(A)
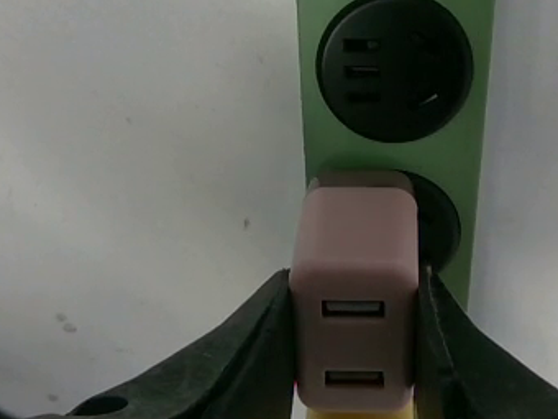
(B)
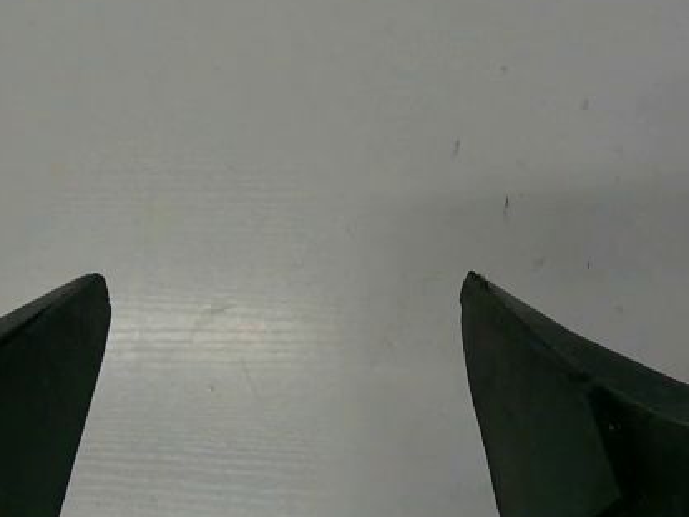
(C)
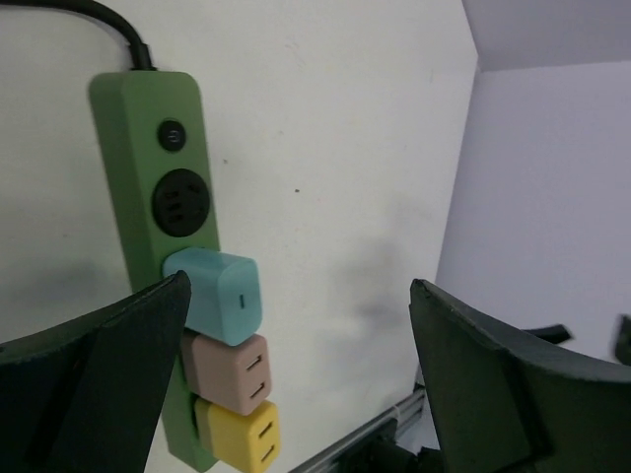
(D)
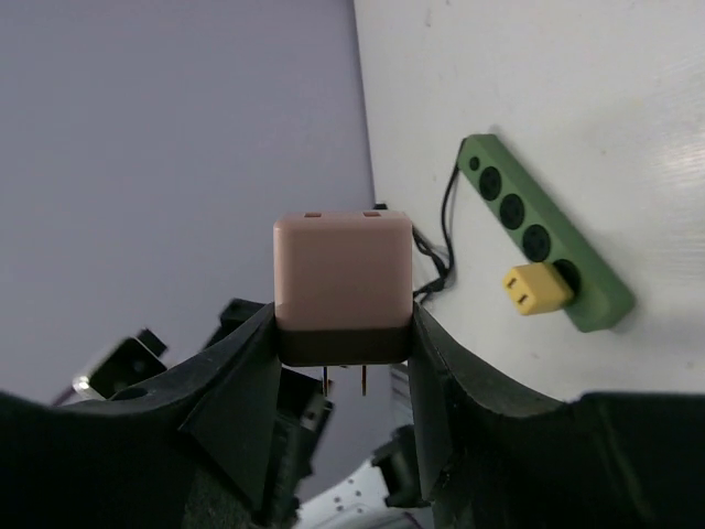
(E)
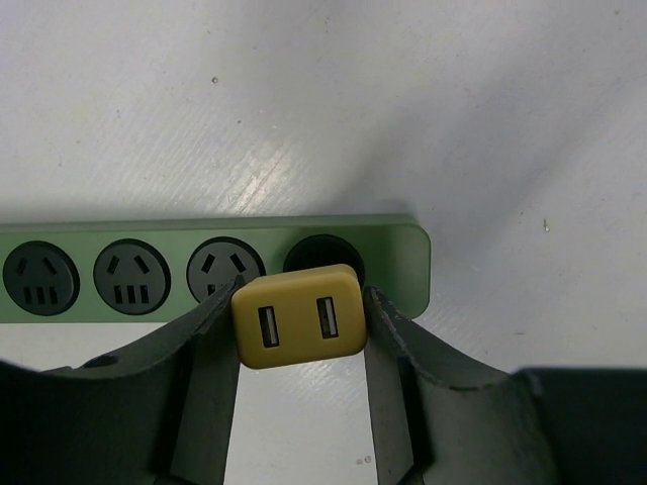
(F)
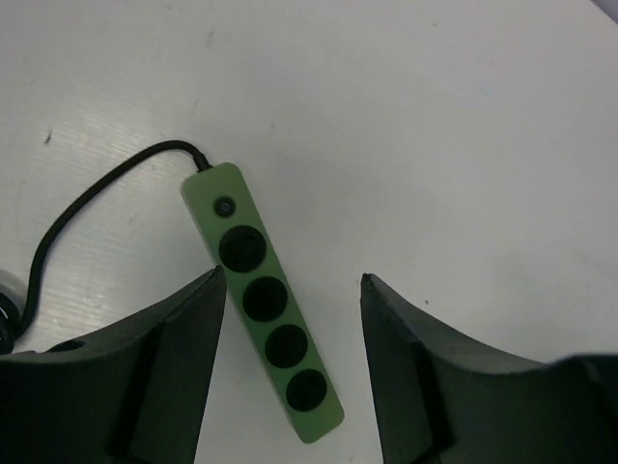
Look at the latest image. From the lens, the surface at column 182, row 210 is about thirty-one centimetres away.
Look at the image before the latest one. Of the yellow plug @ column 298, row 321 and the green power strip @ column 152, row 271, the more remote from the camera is the green power strip.
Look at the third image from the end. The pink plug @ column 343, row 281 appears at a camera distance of twelve centimetres.
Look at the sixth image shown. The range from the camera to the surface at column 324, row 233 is thirty-six centimetres.
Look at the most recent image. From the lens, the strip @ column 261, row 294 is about thirty centimetres away.
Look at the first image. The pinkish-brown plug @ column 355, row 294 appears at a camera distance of thirteen centimetres.
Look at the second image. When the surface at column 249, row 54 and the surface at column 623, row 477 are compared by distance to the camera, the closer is the surface at column 623, row 477.
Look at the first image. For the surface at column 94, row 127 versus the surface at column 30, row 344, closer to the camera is the surface at column 94, row 127.
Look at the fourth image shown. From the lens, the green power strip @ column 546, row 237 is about forty centimetres away.
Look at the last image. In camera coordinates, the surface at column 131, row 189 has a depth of twenty-nine centimetres.
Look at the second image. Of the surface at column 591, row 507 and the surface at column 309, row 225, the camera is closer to the surface at column 591, row 507.
